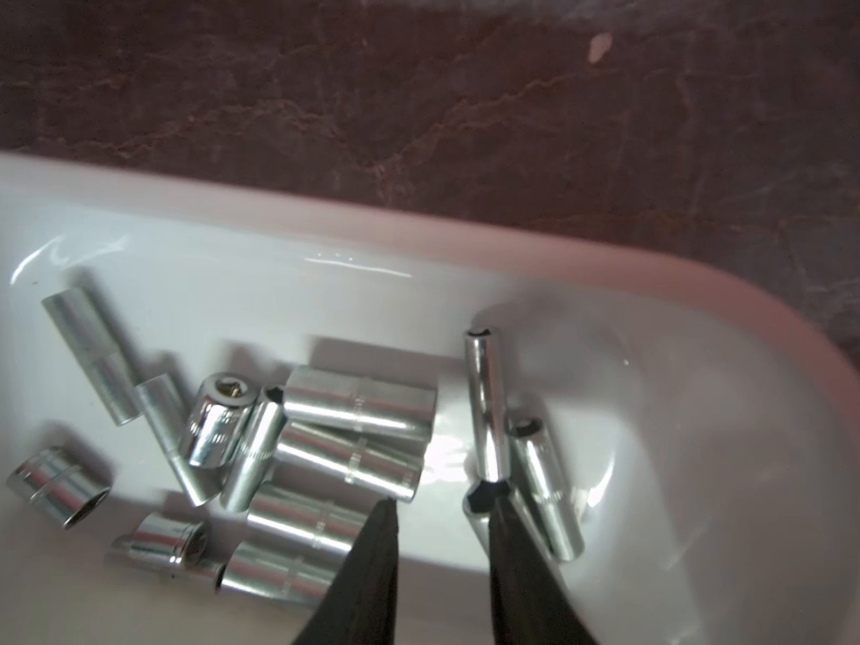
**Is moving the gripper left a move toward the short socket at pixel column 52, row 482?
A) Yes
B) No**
A

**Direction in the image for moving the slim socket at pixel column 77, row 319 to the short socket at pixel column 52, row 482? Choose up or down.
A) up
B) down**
B

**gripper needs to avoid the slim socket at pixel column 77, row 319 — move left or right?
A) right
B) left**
A

